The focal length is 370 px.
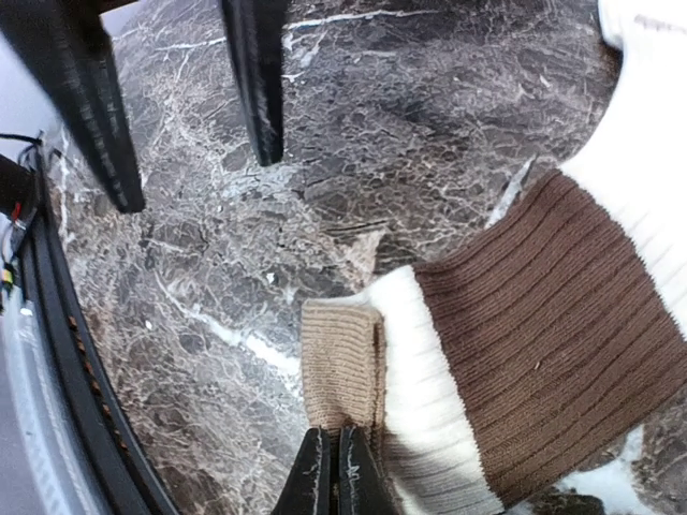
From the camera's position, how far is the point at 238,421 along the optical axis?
118 millimetres

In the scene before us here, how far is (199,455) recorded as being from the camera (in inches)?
4.71

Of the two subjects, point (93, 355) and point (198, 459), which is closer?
point (198, 459)

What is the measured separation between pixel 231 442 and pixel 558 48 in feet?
0.638

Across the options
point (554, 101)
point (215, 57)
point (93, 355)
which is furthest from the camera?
point (215, 57)

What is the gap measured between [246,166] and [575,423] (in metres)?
0.156

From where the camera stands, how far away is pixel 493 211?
4.10 inches

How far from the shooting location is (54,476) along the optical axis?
15.2 cm

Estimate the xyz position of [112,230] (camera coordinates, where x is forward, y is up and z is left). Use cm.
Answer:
(20.0, 1.7, 13.7)

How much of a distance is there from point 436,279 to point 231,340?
0.255ft

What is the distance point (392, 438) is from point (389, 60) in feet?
0.481

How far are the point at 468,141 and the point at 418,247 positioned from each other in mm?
42

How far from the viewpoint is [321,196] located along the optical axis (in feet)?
0.441

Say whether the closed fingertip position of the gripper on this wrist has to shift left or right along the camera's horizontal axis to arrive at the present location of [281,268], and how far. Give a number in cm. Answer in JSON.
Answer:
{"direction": "left", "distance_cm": 1.9}

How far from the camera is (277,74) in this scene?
0.078 m

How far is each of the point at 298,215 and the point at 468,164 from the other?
64mm

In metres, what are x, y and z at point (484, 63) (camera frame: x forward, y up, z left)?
(0.123, 0.077, -0.060)

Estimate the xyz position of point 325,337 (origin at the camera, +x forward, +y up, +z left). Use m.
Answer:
(0.106, -0.023, 0.002)

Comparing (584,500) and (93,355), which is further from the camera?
(93,355)

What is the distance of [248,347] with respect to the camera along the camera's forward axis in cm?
12.6

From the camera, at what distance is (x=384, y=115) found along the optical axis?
0.443 ft

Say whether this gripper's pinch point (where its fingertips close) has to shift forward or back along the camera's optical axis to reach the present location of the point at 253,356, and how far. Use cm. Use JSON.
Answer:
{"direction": "forward", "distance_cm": 3.0}

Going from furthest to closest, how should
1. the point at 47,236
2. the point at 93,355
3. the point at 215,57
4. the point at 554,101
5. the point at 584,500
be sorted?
the point at 47,236, the point at 215,57, the point at 93,355, the point at 554,101, the point at 584,500

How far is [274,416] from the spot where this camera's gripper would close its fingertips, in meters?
0.027

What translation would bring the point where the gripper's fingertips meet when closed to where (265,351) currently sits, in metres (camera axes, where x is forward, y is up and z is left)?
(0.029, 0.020, 0.024)

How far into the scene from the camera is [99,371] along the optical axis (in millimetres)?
163
